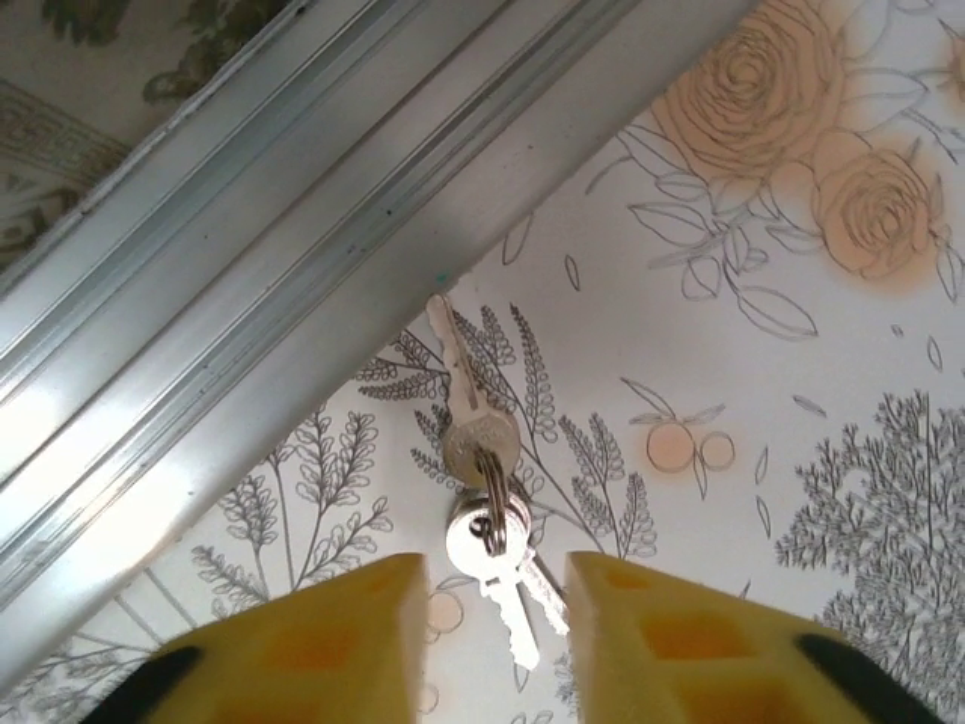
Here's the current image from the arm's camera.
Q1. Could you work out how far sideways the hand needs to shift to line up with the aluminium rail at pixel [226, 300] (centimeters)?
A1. Left: 5.7 cm.

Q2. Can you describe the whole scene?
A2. A grooved silver metal rail runs diagonally across the upper left, with a darker patterned surface beyond it. A ring of keys lies on a pale surface printed with line-drawn plants and peach-coloured roses. Two blurry yellow and orange gripper fingers reach in from the bottom edge.

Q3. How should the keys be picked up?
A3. Grip the ring or a key's round head firmly and lift gently, so the loose keys don't snag.

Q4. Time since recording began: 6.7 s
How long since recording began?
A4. 6.7 seconds

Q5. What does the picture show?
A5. A bunch of keys on a ring lies on a floral-patterned surface beside a silver metal rail, with yellow and orange gripper fingers at the bottom.

